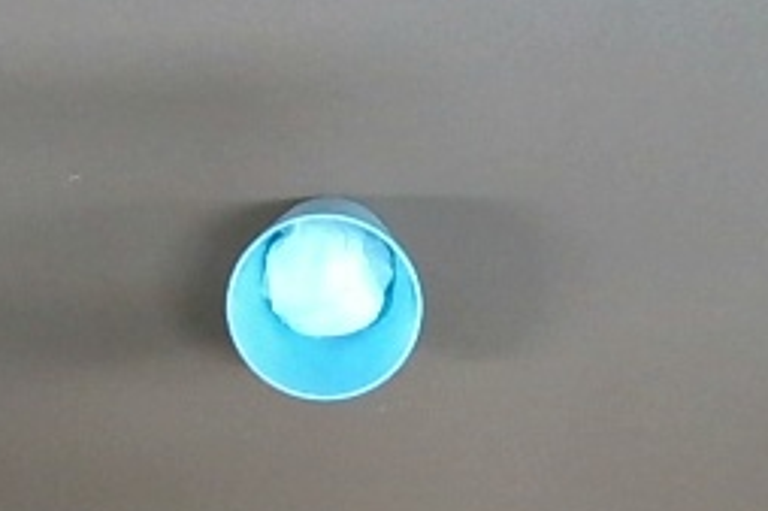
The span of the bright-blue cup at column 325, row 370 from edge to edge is 3.2 inches.
